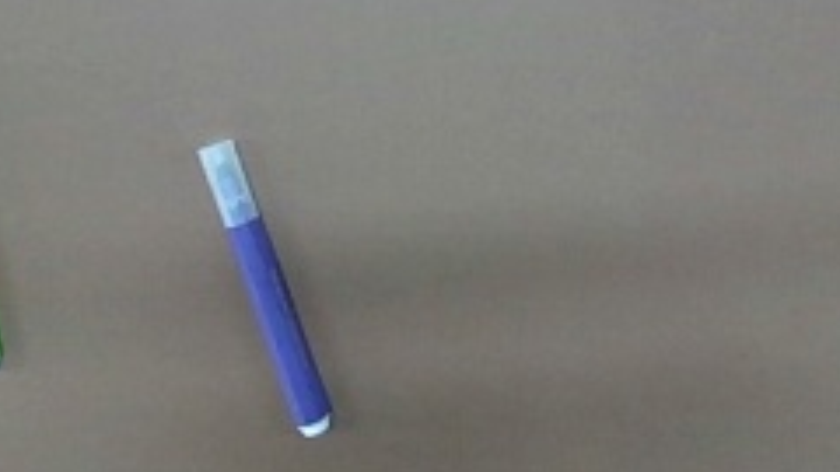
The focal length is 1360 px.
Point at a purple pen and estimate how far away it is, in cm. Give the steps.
Location: (225, 173)
Edges: (215, 146), (319, 432)
Span in the image = √((319 - 215)² + (432 - 146)²) = 304 px
Real span ≈ 12.9 cm
Depth = focal length × real span / span in the image = 1360 × 12.9 / 304 = 57.7 cm
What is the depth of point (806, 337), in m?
0.566
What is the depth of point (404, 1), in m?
0.557
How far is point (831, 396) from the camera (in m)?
0.568
